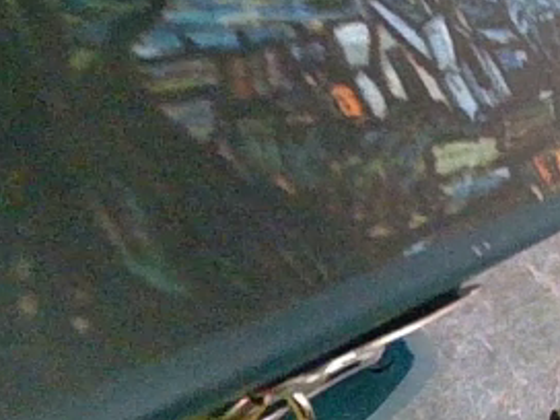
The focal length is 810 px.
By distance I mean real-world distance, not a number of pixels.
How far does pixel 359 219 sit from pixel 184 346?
0.64 inches

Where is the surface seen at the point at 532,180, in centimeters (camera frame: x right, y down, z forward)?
(2.2, -0.3, 6.9)

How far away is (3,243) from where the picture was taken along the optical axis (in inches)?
1.97

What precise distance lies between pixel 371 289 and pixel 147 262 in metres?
0.016

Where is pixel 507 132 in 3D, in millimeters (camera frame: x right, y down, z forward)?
(20, -7, 70)

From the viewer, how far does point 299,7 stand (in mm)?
65

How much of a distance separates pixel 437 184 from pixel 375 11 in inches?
0.63

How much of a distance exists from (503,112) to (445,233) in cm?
1.5

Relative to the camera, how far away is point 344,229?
0.194 feet

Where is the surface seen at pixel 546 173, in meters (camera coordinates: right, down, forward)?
(0.024, -0.003, 0.070)

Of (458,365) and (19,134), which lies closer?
(19,134)

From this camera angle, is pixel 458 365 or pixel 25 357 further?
pixel 458 365

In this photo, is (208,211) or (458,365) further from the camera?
(458,365)

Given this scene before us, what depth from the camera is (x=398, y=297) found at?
0.197 ft

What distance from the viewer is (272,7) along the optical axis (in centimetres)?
6.4

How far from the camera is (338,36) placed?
0.215 ft

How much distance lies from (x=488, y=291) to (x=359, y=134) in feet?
0.382

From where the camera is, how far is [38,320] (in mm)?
49

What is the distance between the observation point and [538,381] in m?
0.167

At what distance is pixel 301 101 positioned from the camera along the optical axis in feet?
0.202

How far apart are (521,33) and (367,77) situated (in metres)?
0.020
